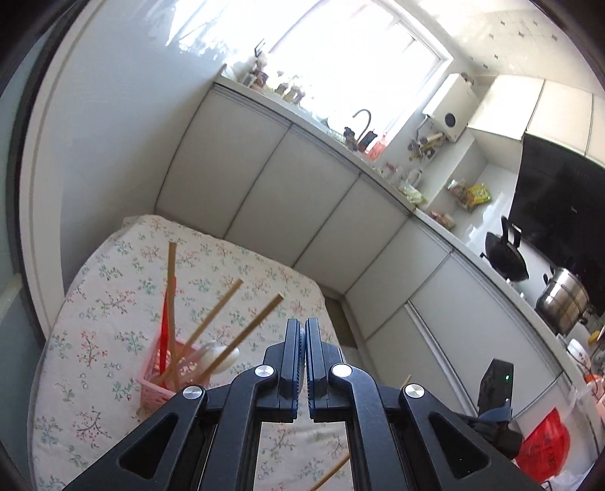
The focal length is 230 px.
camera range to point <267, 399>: 7 cm
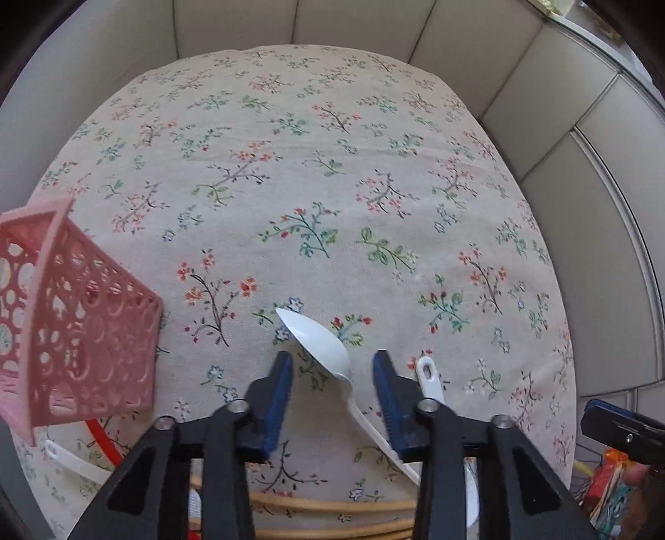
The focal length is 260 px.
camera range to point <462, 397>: 15 cm
